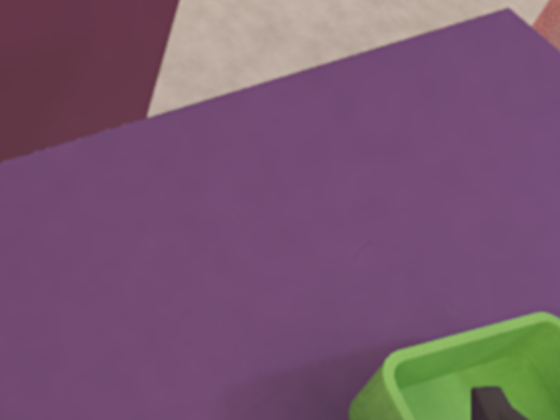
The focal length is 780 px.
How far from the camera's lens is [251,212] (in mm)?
360

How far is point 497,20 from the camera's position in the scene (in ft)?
1.82

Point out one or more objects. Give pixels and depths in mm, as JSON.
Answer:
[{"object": "tray", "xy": [531, 383], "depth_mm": 344}]

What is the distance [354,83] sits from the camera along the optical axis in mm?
450

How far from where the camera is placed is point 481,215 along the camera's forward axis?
41.1 cm

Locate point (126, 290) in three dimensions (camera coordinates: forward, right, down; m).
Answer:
(0.313, -0.060, 0.032)

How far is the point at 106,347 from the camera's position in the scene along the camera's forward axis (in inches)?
11.59

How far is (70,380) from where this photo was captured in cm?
28.2

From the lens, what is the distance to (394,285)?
1.180ft

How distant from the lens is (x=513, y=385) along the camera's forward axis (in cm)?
34.1
